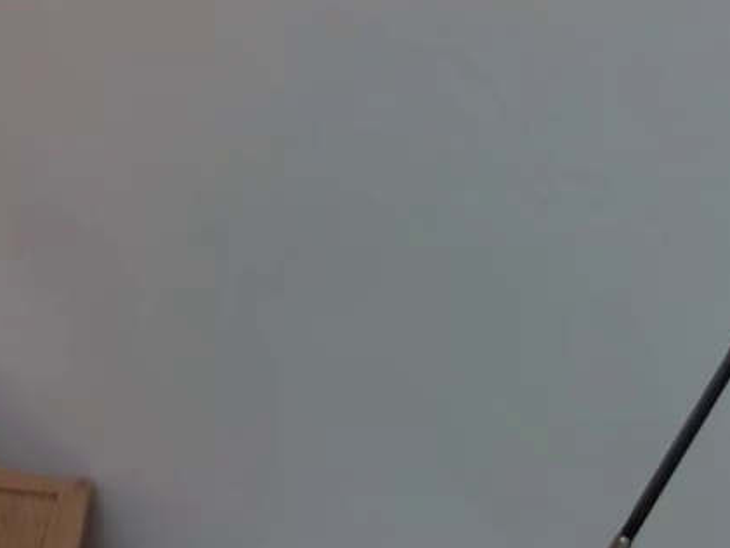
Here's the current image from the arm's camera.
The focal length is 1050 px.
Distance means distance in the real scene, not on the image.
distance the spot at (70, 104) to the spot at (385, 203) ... 150 millimetres
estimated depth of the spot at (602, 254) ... 294 millimetres
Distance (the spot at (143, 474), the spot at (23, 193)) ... 127 millimetres
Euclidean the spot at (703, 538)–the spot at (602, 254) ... 84 millimetres
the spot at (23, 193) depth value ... 438 millimetres
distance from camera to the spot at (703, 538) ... 294 millimetres
